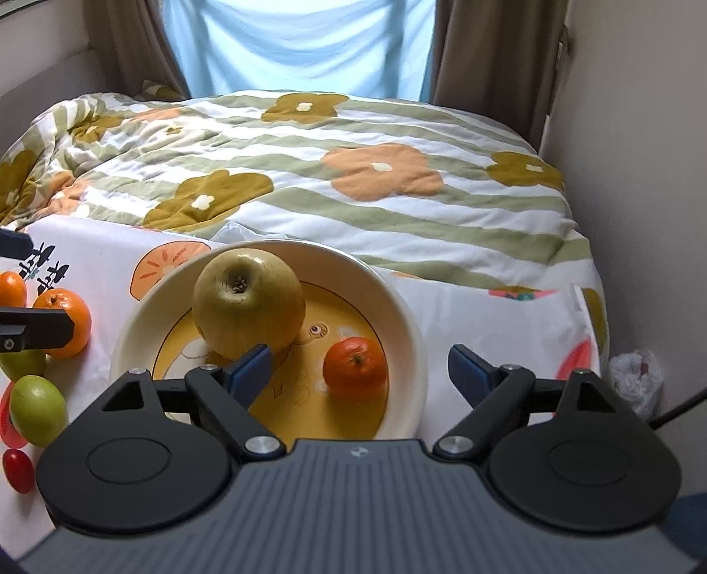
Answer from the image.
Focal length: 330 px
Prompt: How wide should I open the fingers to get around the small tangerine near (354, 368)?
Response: Best guess: 3.7 centimeters.

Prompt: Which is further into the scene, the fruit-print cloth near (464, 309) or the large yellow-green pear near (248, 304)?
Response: The fruit-print cloth is farther.

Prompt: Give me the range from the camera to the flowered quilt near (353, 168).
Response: Maybe 73.9 centimeters.

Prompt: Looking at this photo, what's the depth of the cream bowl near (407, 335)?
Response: Looks like 19.7 centimeters.

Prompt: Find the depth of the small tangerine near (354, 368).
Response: It's roughly 17.9 centimeters from the lens.

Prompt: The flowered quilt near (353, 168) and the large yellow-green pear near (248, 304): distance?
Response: Roughly 62.4 centimeters in a straight line.

